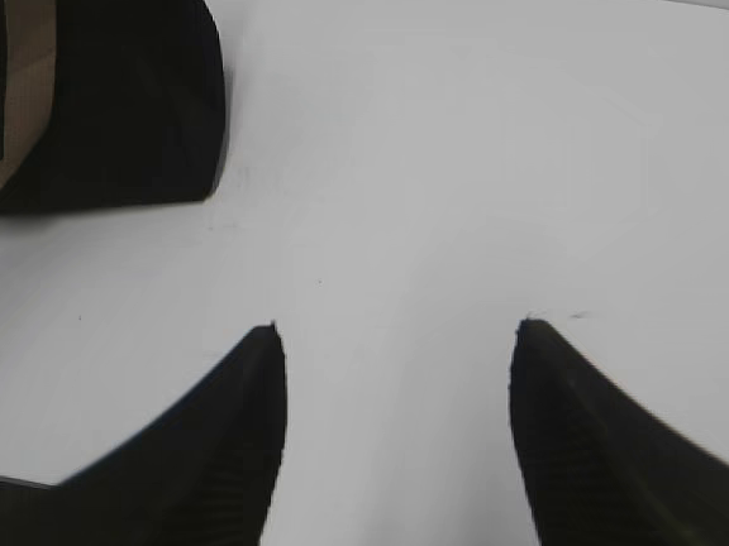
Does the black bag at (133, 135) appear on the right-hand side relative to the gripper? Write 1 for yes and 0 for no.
0

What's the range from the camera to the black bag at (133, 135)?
403 mm

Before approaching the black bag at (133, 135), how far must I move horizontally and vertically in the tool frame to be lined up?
left 167 mm and down 29 mm

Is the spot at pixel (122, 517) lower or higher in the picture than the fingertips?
lower

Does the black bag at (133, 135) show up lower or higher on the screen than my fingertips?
higher

